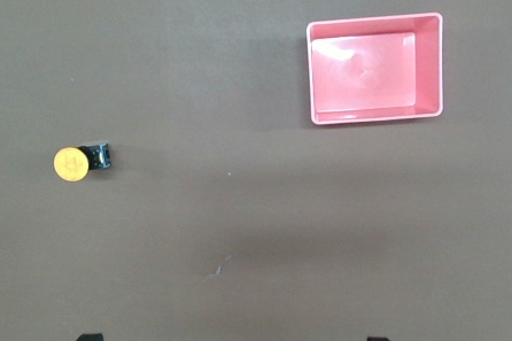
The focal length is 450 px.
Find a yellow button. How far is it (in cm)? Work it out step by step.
Location: (71, 162)
Opposite edges: (54, 164), (88, 164)
Apparent size = 88 - 54 = 34 px
Real size ~ 3.9 cm
Depth = focal length * real size / apparent size = 450 * 3.9 / 34 = 51.6 cm
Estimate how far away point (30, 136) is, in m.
0.575
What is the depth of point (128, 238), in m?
0.599
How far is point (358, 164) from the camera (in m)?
0.573
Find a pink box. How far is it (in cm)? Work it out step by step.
Location: (374, 67)
Opposite edges: (310, 73), (441, 64)
Apparent size = sqrt((441 - 310)**2 + (73 - 64)**2) = 131 px
Real size ~ 15.2 cm
Depth = focal length * real size / apparent size = 450 * 15.2 / 131 = 52.2 cm
